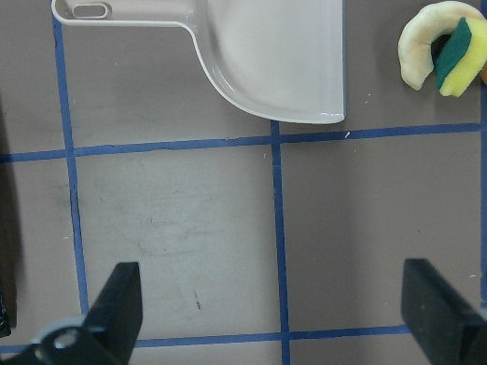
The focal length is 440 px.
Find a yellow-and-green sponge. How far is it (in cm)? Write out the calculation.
Pixel: (463, 56)
Edge pixels: (440, 93), (485, 20)
Span in pixels = √((485 − 440)² + (93 − 20)²) = 86 px
Actual span ≈ 8.4 cm
Depth = focal length × actual span ÷ span in pixels = 440 × 8.4 ÷ 86 = 43.0 cm
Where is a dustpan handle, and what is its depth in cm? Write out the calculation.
Pixel: (76, 7)
Edge pixels: (51, 6), (193, 10)
Span in pixels = √((193 − 51)² + (10 − 6)²) = 142 px
Actual span ≈ 13.2 cm
Depth = focal length × actual span ÷ span in pixels = 440 × 13.2 ÷ 142 = 40.9 cm
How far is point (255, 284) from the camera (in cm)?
51.5
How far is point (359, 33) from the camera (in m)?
0.484
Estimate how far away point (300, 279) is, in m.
0.514
